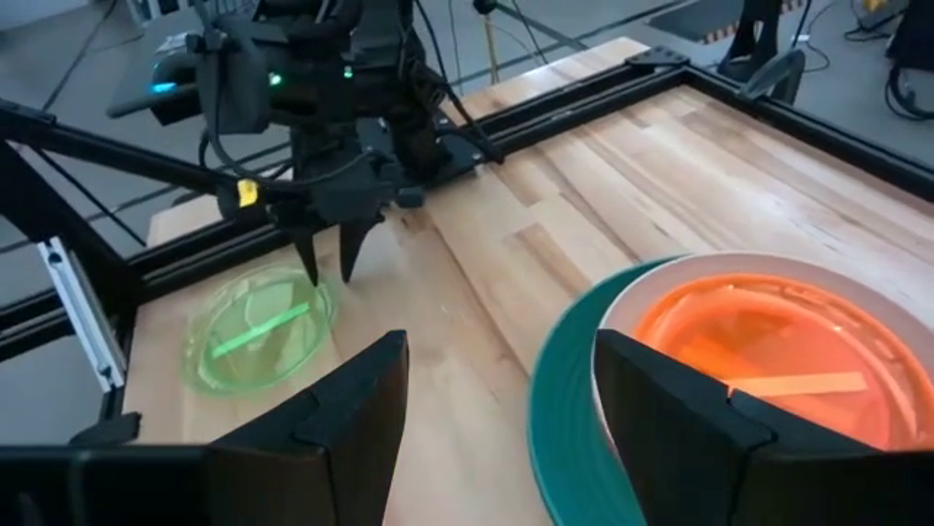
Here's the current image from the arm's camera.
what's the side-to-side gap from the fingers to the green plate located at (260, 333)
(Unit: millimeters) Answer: 209 millimetres left
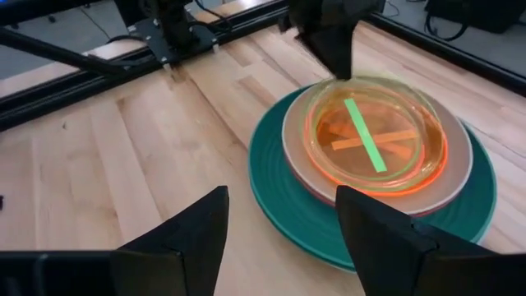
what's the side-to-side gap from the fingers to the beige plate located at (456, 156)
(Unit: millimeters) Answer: 195 millimetres right
